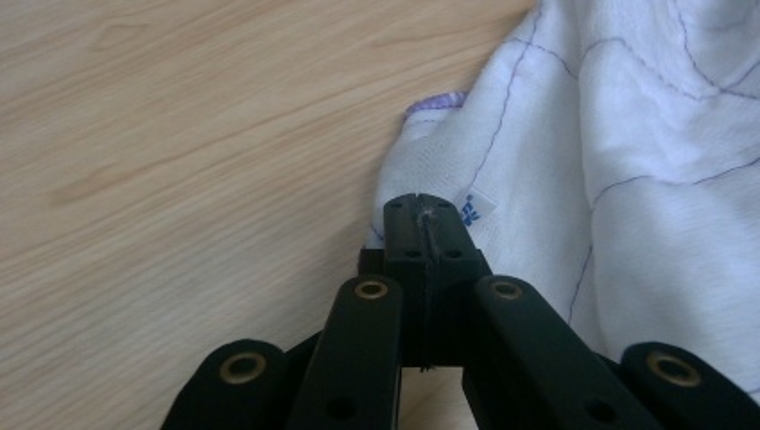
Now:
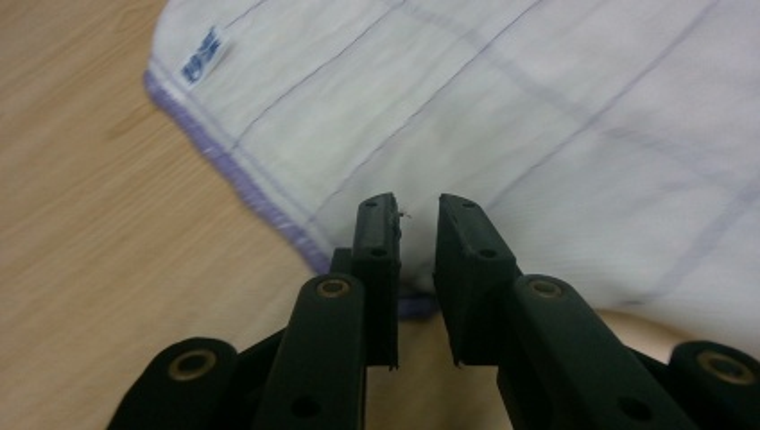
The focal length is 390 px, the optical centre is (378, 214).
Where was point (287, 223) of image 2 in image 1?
hidden
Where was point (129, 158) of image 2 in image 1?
[78, 241]
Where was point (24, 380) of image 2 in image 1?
out of view
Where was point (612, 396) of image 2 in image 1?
on the gripper
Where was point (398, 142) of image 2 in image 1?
hidden
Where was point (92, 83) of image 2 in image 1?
[44, 114]
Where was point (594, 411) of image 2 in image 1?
on the gripper
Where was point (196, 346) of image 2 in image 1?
on the gripper
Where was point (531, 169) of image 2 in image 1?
hidden
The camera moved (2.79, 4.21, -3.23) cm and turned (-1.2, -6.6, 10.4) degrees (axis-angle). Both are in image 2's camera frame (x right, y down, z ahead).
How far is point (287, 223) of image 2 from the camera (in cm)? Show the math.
Same point in image 1: hidden, so can't triangulate
Estimated depth ≈ 13.2 cm
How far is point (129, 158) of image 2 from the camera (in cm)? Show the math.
Same point in image 1: (78, 241)
Lens distortion: small
Without the rotation = (78, 241) rotated by (1.2, 6.6, -10.4) degrees = (152, 277)
Disparity in y = 277 - 158 = 119 px
Pixels from centre = 277 - 214 = 63 px
Depth = (focal length · move down - pixels from centre · move ahead) / disparity = (390 · 4.21 - 63 · (-3.23)) / 119 = (1641.9 - (-203.49)) / 119 = 1845.39 / 119 = 15.5 cm
